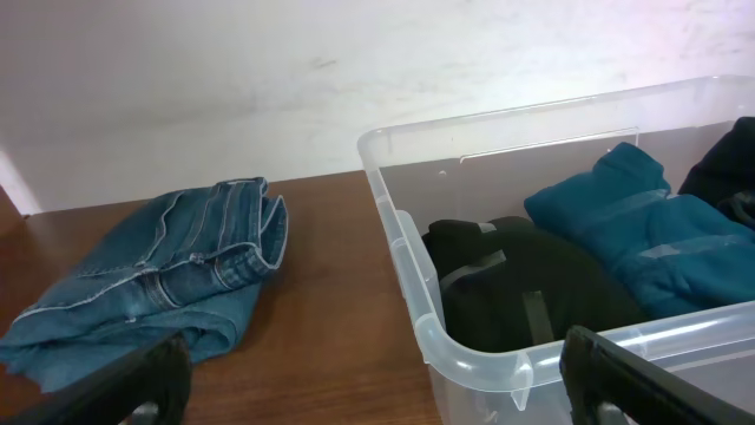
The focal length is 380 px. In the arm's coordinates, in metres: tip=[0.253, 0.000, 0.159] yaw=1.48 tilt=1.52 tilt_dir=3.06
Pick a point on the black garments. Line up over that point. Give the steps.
Black garments: at (519, 289)
Going straight down, the gripper lands: below the image
Gap right in the image ≈ 0.084 m
Gap up in the image ≈ 0.133 m
Image right, in the arm's axes = (cos(yaw), sin(yaw)) = (cos(1.48), sin(1.48)) = (0.091, 0.996)
Image up, in the arm's axes = (-sin(yaw), cos(yaw)) = (-0.996, 0.091)
Move = gap right × image right + gap up × image up = 0.084 × (0.091, 0.996) + 0.133 × (-0.996, 0.091) = (-0.125, 0.096) m
New position = tip + move = (0.253, 0.000) + (-0.125, 0.096) = (0.128, 0.096) m
Distance to move = √((-0.125)² + 0.096²) = 0.158 m
Lined up already (within 0.02 m)? 0.158 ≥ 0.02, so no
